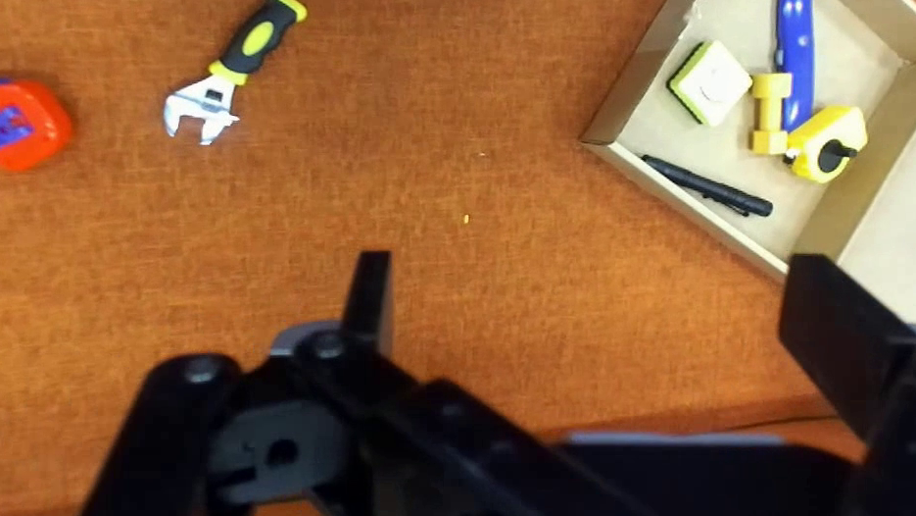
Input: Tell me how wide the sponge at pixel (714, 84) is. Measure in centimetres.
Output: Approx. 5.6 cm.
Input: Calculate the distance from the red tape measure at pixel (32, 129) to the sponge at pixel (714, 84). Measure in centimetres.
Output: Approx. 50.6 cm.
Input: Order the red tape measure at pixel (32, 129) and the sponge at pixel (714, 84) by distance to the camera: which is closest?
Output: The red tape measure.
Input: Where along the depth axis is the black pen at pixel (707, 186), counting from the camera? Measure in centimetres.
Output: Approx. 61.3 cm.
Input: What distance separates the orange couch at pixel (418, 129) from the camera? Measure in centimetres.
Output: Approx. 56.3 cm.
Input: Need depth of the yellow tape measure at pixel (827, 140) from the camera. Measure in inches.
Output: Approx. 24.4 in.
